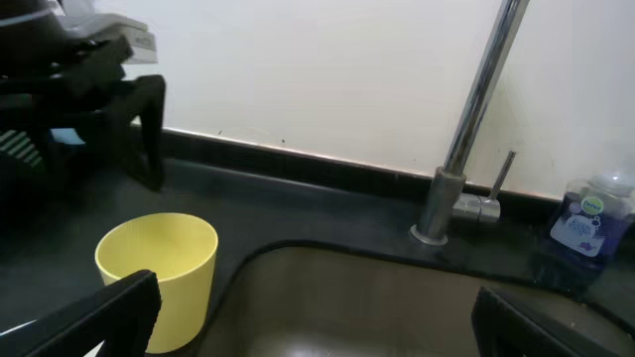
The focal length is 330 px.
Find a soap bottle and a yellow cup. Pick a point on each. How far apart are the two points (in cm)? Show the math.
Soap bottle: pixel (585, 223), depth ≈ 39.4 cm
Yellow cup: pixel (159, 263), depth ≈ 26.3 cm
Difference in the image plane ≈ 45.8 cm
Depth difference = 39.4 - 26.3 = 13.1 cm
Distance = √(difference in the image plane² + depth difference²) = √(45.8² + 13.1²) = 47.6 cm
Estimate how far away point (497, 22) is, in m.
0.319
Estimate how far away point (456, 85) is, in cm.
43.3
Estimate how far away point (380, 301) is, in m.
0.365
